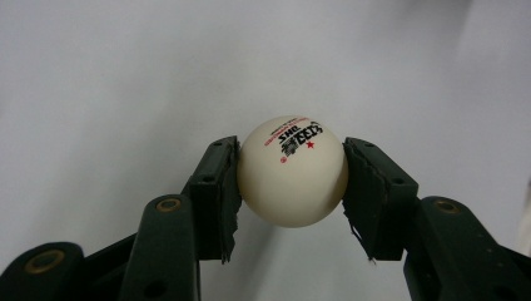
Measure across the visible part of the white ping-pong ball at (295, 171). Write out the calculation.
Physical size ≈ 3.3 cm
Edge pixels: (237, 171), (347, 171)
Apparent size = 347 − 237 = 110 px
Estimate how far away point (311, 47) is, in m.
0.169
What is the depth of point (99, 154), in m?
0.146
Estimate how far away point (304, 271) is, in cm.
14.6
